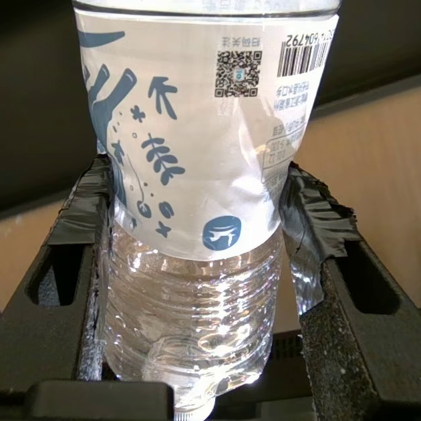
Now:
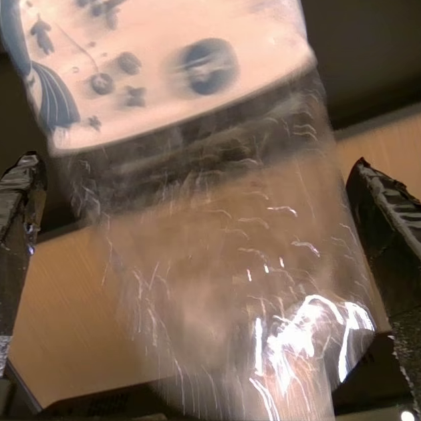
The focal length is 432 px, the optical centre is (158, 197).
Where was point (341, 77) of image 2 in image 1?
[358, 42]
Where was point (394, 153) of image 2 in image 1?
[412, 122]
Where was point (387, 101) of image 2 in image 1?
[406, 68]
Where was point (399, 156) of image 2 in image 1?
[417, 125]
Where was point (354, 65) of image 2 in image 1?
[373, 29]
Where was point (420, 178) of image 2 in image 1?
out of view
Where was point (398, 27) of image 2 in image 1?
out of view
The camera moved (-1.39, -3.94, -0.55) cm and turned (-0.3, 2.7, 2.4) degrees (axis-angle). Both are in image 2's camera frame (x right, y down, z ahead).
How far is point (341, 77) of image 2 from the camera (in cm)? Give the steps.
Same point in image 1: (358, 42)
Lens distortion: small
Corrected for the turn = (358, 42) rotated by (0.3, -2.7, -2.4) degrees = (328, 35)
Parallax in y = 35 - 77 = -42 px
Pixels from centre = 35 - 197 = -162 px
Depth = (focal length * move down - pixels from centre * move ahead) / parallax = (432 * (-3.94) - (-162) * (-0.55)) / (-42) = (-1702.08 - 89.1) / (-42) = -1791.18 / (-42) = 42.6 cm
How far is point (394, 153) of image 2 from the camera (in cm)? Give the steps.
Same point in image 1: (412, 122)
Lens distortion: small
Corrected for the turn = (412, 122) rotated by (0.3, -2.7, -2.4) degrees = (382, 112)
Parallax in y = 112 - 153 = -41 px
Pixels from centre = 112 - 197 = -85 px
Depth = (focal length * move down - pixels from centre * move ahead) / parallax = (432 * (-3.94) - (-85) * (-0.55)) / (-41) = (-1702.08 - 46.75) / (-41) = -1748.83 / (-41) = 42.7 cm
